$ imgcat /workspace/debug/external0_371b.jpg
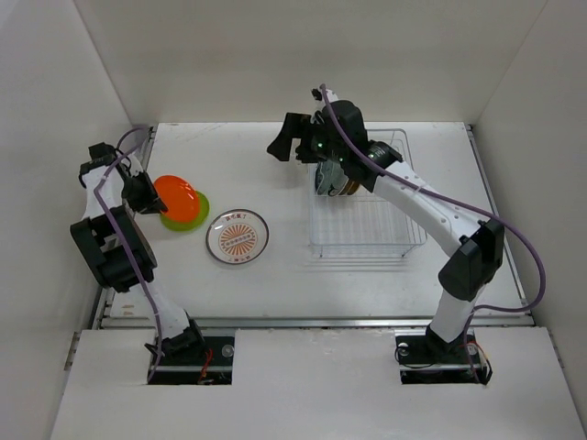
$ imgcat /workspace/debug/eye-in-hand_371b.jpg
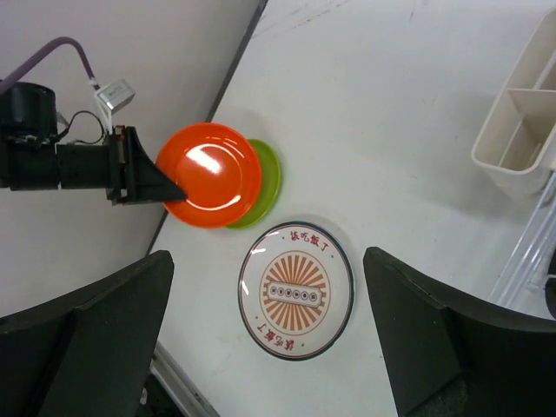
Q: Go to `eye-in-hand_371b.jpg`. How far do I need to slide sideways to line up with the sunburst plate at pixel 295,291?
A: 2.7 cm right
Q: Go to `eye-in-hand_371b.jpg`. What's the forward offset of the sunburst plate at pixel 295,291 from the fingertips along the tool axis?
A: ~13.1 cm
